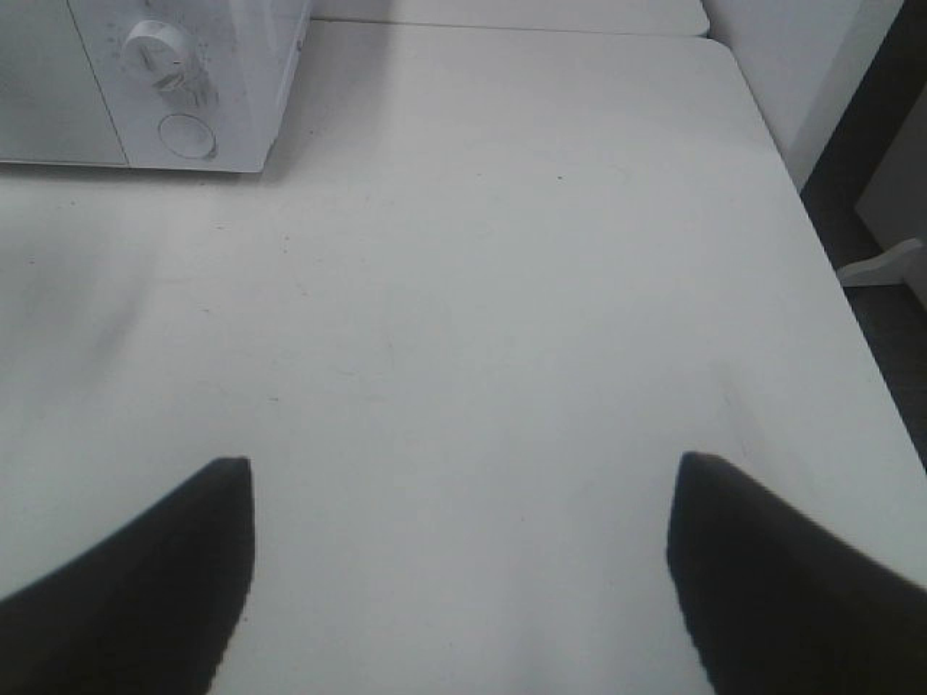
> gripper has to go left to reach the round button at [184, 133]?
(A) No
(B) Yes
(B)
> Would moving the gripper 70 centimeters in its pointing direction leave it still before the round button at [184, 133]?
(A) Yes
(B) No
(B)
